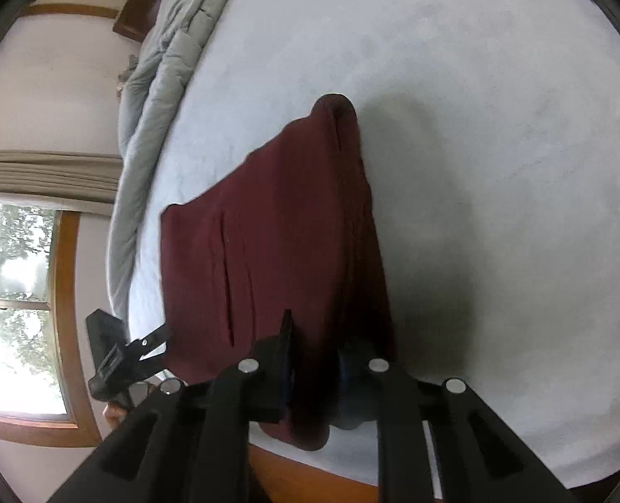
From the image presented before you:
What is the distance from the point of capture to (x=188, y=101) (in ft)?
1.924

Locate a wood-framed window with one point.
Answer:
[22,307]

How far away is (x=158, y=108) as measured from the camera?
2.068ft

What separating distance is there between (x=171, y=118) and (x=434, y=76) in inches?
33.00

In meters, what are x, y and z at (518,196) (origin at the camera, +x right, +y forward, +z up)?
(0.100, 0.091, 0.027)

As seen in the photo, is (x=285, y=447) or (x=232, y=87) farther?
(x=232, y=87)

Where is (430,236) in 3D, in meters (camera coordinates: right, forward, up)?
(0.065, 0.127, 0.008)

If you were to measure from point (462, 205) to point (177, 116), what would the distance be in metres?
0.818

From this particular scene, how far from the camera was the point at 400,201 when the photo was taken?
0.142 m

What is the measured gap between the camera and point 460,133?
0.116m

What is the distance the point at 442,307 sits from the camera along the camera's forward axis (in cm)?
11.9

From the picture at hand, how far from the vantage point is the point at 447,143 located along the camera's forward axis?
0.122m

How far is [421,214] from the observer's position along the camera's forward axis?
0.132 meters

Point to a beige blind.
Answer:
[46,171]

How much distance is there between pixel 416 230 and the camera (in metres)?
0.134

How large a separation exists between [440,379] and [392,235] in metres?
0.087

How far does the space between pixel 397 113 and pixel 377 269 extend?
10.6 centimetres

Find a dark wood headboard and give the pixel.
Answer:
[131, 24]

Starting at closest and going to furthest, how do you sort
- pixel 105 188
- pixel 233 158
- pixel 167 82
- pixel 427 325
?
pixel 427 325 → pixel 233 158 → pixel 167 82 → pixel 105 188

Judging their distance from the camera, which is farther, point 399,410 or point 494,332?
point 494,332

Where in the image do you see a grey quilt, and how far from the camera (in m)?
[158, 80], 0.612 m
